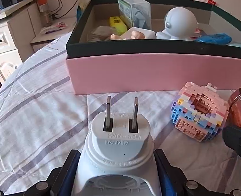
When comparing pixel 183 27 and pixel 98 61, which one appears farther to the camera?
pixel 183 27

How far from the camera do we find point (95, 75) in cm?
15.9

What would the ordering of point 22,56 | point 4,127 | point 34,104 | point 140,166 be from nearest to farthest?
point 140,166, point 4,127, point 34,104, point 22,56

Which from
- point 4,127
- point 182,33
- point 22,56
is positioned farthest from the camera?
point 22,56

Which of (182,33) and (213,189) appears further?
(182,33)

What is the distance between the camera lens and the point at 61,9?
115.7 centimetres

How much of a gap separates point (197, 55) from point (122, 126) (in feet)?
0.37

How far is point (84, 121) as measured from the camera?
148 millimetres

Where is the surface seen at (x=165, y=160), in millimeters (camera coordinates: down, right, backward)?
(38, 28, -94)

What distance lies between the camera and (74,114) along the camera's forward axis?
0.501ft

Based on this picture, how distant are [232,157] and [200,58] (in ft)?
0.32

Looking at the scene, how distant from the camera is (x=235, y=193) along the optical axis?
0.193 feet

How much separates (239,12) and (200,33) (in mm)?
1554

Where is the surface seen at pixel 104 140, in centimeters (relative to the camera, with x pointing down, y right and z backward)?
(2.0, -0.7, -7.5)

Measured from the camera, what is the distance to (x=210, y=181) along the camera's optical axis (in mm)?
103

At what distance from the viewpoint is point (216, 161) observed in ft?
0.38

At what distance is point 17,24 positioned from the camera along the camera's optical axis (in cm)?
80.0

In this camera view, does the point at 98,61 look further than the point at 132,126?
Yes

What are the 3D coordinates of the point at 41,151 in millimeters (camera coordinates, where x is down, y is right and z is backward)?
(44, -66, -123)

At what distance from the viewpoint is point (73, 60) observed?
0.15 meters

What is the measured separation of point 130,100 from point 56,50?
161 millimetres

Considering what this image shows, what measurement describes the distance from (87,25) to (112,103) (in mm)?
136

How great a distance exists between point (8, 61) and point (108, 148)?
1.12 meters
